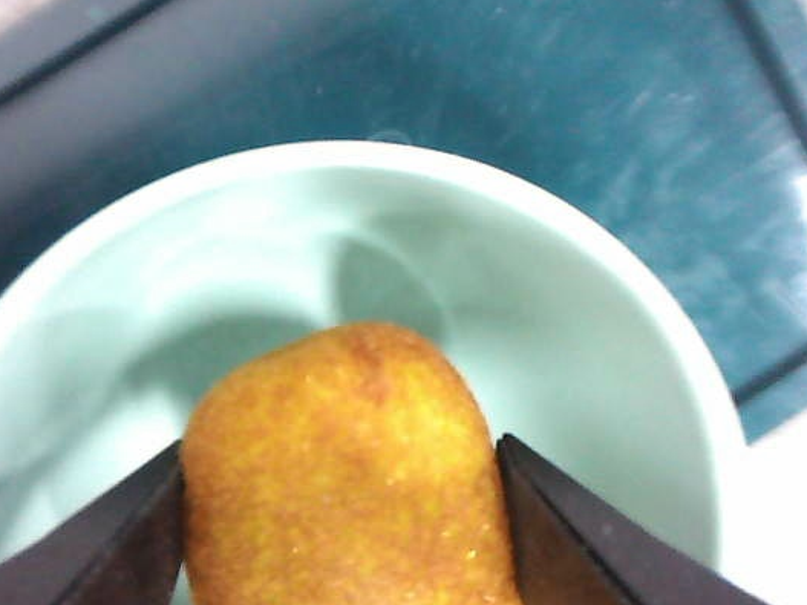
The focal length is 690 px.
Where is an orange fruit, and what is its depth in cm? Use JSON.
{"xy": [346, 527], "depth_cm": 10.1}
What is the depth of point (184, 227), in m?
0.14
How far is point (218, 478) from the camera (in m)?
0.10
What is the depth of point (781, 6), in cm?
16.1
